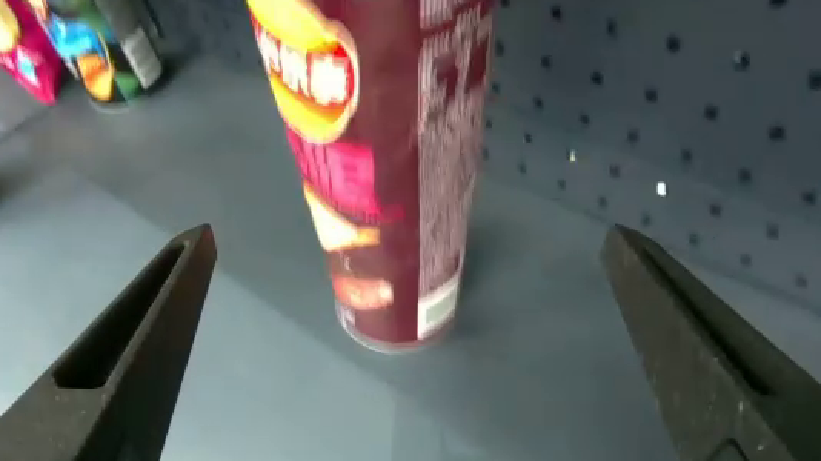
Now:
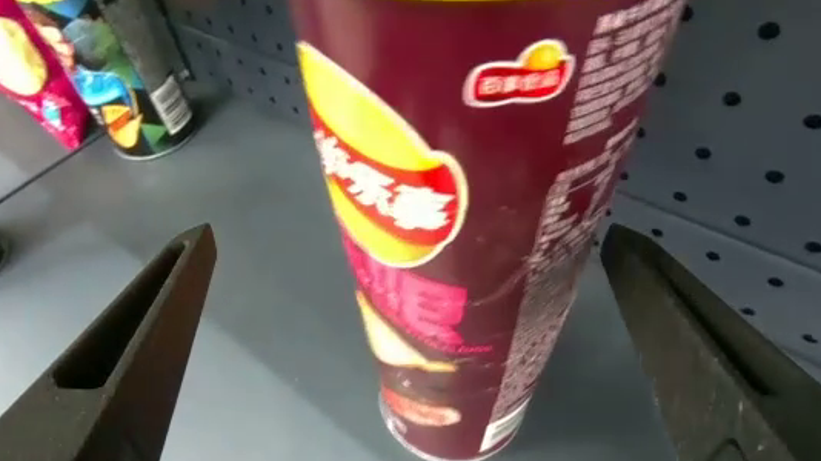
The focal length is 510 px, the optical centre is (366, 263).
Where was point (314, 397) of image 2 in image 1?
[279, 306]
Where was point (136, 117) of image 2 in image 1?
[109, 69]
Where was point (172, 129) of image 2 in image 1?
[145, 83]
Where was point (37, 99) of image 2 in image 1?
[12, 55]
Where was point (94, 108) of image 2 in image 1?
[69, 60]
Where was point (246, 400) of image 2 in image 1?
[220, 311]
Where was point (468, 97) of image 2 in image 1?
out of view
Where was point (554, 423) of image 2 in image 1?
[484, 317]
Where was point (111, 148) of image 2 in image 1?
[87, 101]
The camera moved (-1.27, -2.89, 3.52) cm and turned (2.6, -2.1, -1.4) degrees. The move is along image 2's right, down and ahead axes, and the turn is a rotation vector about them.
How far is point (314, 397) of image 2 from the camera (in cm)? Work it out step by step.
Same point in image 1: (279, 306)
Lens distortion: small
Corrected for the turn = (279, 306) rotated by (-2.6, 2.1, 1.4) degrees = (296, 327)
Disparity in y = 327 − 397 = -70 px
Pixels from centre = 327 − 263 = 64 px
Depth = (focal length × move down − pixels from centre × move ahead) ÷ disparity = (510 × (-2.89) − 64 × 3.52) ÷ (-70) = (-1473.9 − 225.28) ÷ (-70) = -1699.18 ÷ (-70) = 24.3 cm
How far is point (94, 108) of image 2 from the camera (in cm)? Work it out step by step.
Same point in image 1: (69, 60)
Lens distortion: small
Corrected for the turn = (69, 60) rotated by (-2.6, 2.1, 1.4) degrees = (103, 83)
Disparity in y = 83 − 108 = -25 px
Pixels from centre = 83 − 263 = -180 px
Depth = (focal length × move down − pixels from centre × move ahead) ÷ disparity = (510 × (-2.89) − (-180) × 3.52) ÷ (-25) = (-1473.9 − (-633.6)) ÷ (-25) = -840.3 ÷ (-25) = 33.6 cm
